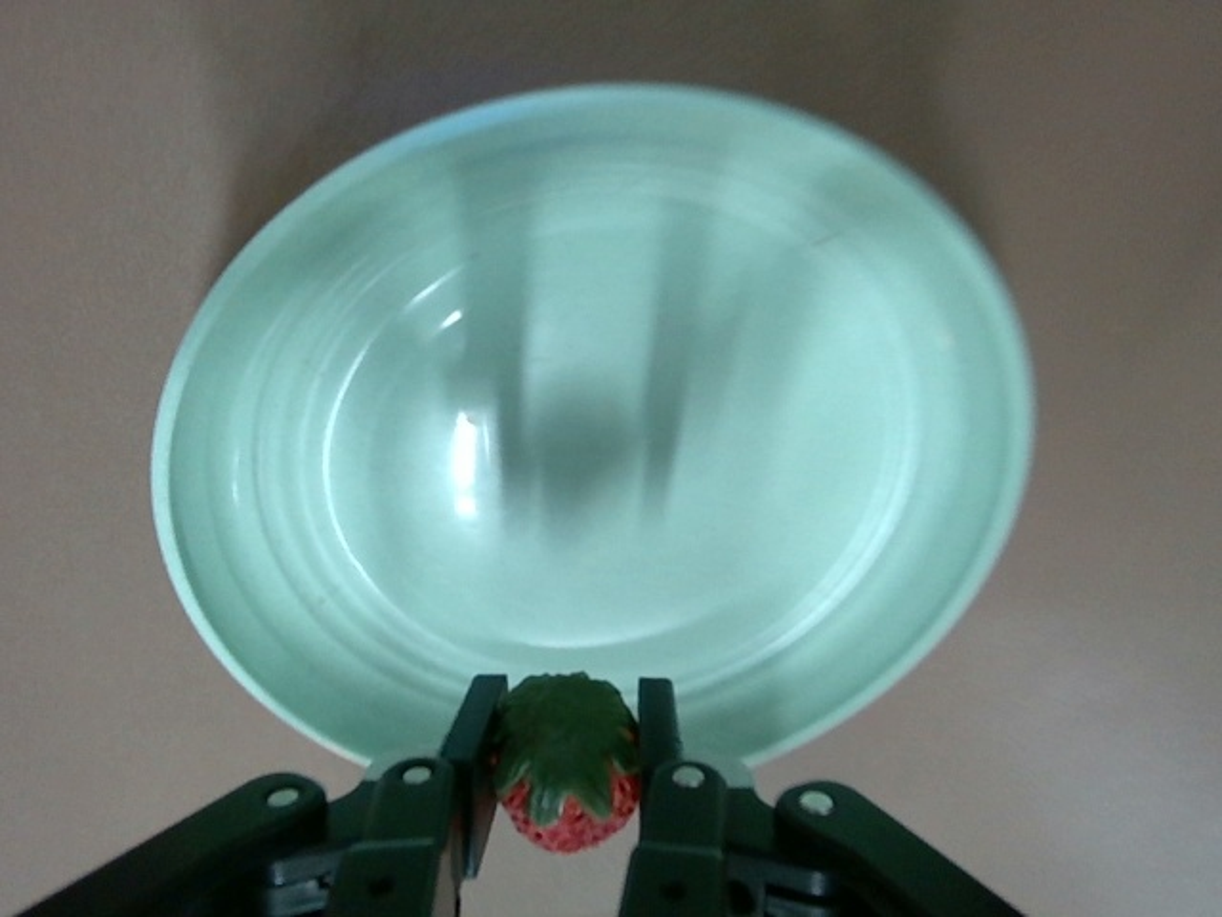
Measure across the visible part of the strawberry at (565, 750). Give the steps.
Physical size: about 3.1 cm
Endpoints: (561, 675), (571, 853)
Size in the image = sqrt((571 - 561)^2 + (853 - 675)^2) = 178 px
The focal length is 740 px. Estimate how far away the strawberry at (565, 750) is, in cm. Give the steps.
Distance = focal length * physical size / size in the image = 740 * 3.1 / 178 = 12.9 cm
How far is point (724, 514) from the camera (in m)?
0.205
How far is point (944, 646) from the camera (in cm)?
25.6
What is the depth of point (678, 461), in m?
0.193
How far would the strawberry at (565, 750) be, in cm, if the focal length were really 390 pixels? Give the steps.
Distance = focal length * physical size / size in the image = 390 * 3.1 / 178 = 6.8 cm
